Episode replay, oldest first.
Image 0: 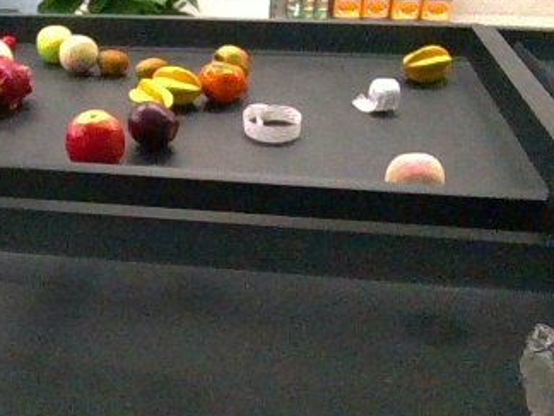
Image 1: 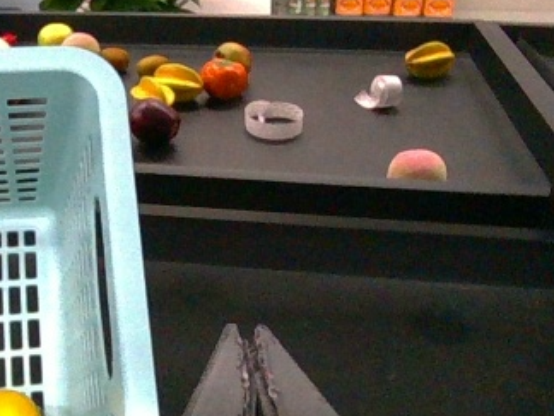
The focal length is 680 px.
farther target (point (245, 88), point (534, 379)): Point (245, 88)
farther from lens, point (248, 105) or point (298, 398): Point (248, 105)
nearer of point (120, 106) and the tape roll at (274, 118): Point (120, 106)
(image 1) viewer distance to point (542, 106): 111.0 cm
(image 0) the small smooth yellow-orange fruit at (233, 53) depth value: 134.7 cm
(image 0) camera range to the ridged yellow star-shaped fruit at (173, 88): 124.7 cm
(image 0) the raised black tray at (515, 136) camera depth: 119.5 cm
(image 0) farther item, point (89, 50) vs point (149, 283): Point (89, 50)
